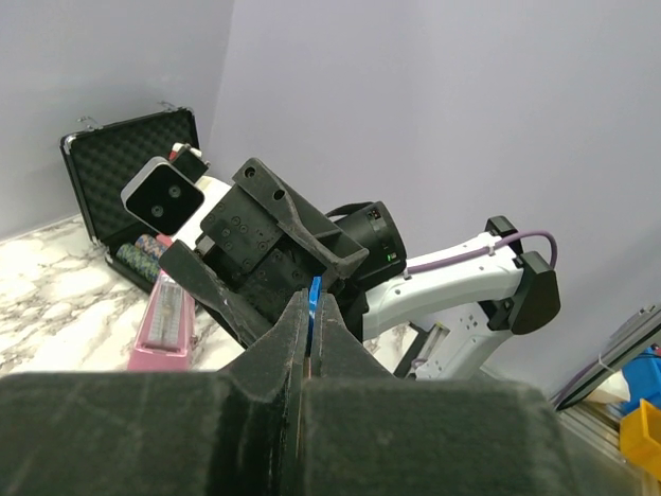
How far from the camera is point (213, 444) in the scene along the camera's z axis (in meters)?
0.037

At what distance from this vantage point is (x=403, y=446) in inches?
1.19

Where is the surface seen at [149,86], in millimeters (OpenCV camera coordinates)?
(-369, -330, 847)

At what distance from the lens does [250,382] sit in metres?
0.074

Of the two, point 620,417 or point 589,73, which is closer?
point 589,73

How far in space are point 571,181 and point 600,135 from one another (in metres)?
0.086

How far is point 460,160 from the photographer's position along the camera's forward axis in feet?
2.621

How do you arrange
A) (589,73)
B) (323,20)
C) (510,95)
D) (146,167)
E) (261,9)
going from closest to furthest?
(146,167) < (589,73) < (510,95) < (323,20) < (261,9)

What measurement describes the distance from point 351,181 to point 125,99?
1.607 ft

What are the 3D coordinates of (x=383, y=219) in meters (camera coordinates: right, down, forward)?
(0.044, -0.023, 0.343)

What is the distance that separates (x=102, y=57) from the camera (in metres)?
0.731

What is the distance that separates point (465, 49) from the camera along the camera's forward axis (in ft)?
2.351

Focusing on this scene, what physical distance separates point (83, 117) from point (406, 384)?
90.1cm

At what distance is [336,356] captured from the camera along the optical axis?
0.292ft

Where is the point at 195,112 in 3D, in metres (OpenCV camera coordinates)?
(-0.325, -0.325, 0.999)

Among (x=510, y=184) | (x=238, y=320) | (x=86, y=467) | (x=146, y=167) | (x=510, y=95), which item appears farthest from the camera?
(x=510, y=184)

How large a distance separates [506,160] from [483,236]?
0.373 m

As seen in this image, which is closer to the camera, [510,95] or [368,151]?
[510,95]

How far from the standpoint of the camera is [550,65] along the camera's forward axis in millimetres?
664

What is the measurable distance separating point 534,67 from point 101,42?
2.415ft

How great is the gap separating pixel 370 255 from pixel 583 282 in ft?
2.038

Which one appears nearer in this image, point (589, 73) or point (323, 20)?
point (589, 73)

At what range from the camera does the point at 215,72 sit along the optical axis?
0.975m
